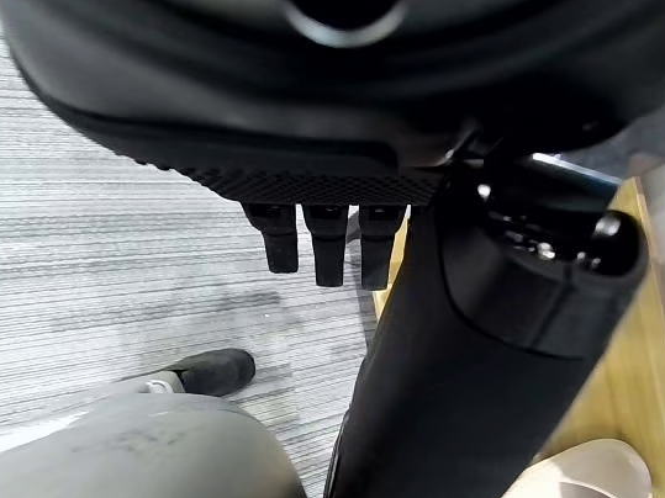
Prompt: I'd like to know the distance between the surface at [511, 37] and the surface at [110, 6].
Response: About 43 mm.

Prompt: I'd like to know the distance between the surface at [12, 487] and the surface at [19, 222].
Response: About 529 mm.

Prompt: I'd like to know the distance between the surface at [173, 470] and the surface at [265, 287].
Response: About 470 mm.

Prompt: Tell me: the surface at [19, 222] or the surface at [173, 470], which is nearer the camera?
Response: The surface at [173, 470].

